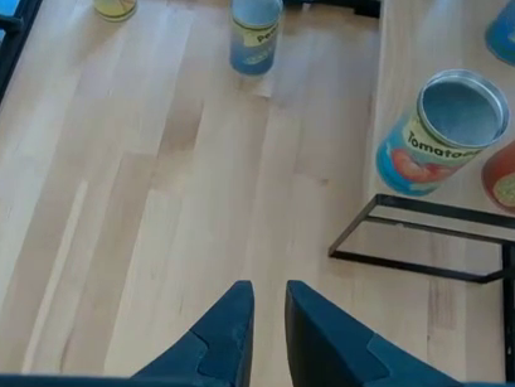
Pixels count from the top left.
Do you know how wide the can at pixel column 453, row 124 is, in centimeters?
5.9 centimetres
